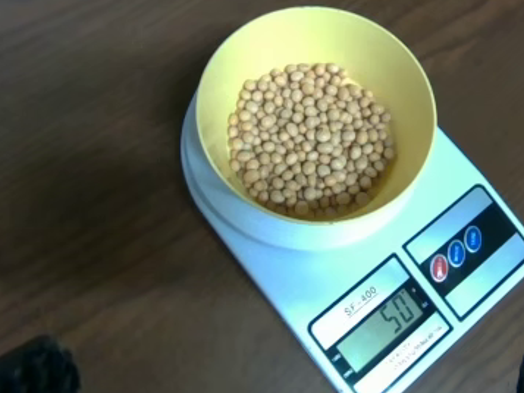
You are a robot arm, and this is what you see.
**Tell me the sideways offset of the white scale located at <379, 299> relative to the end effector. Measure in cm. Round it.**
5 cm to the right

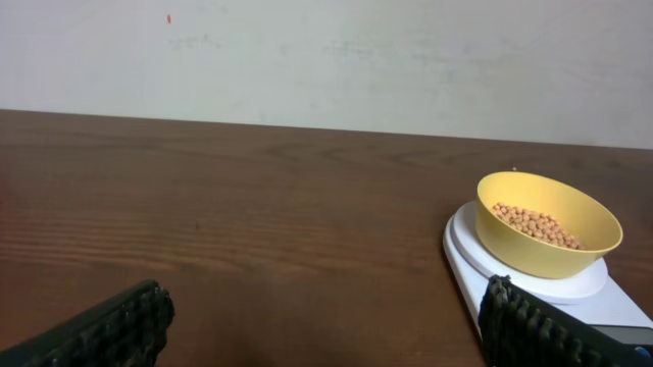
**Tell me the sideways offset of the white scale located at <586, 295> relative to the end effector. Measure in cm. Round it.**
22 cm to the right

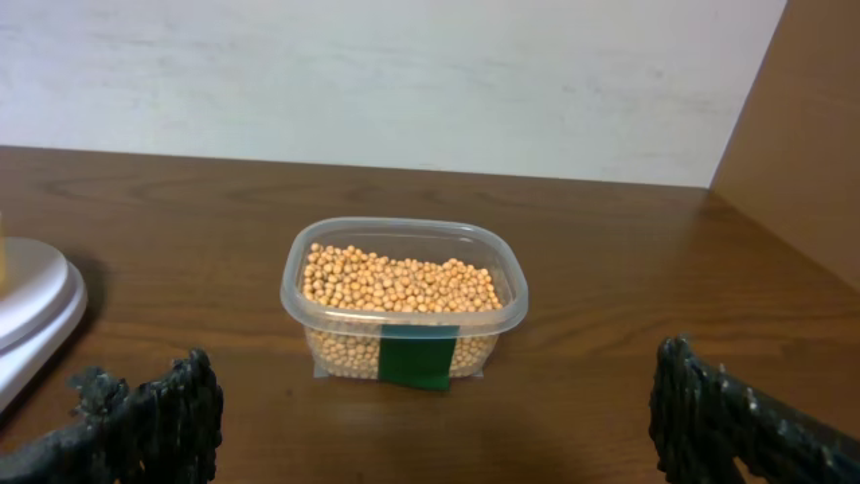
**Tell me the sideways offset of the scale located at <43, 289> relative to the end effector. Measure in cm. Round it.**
26 cm to the left

